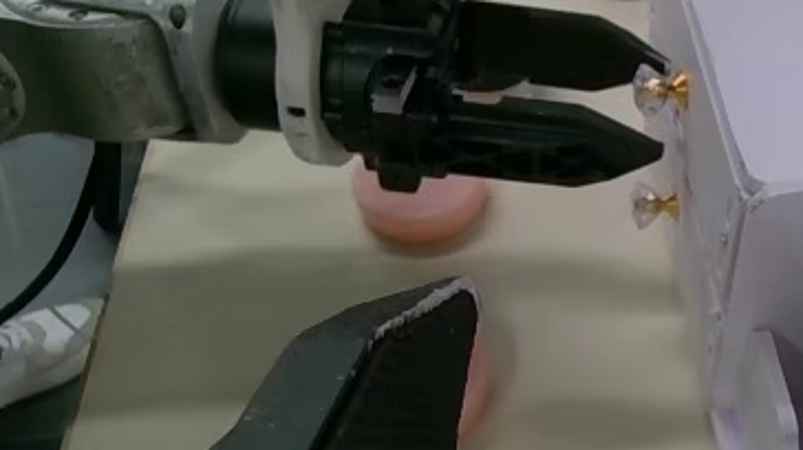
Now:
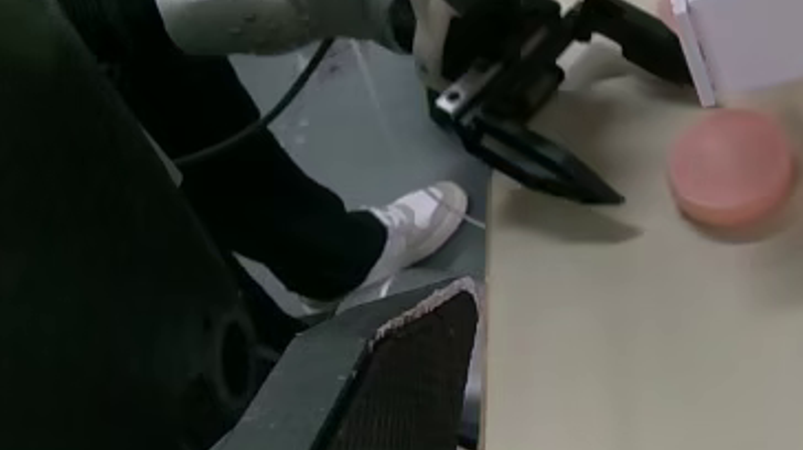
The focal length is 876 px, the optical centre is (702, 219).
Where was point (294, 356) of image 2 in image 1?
on the gripper
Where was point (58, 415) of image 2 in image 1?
out of view
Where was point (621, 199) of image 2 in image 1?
hidden
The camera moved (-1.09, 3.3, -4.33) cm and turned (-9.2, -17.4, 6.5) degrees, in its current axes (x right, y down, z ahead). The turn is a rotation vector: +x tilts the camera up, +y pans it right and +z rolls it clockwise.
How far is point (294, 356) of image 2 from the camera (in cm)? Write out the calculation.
In image 1: it moves with the camera, so can't triangulate
Estimated depth ≈ 7.4 cm
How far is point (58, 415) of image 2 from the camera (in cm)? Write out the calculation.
In image 1: out of view, so can't triangulate
Estimated depth ≈ 24.1 cm
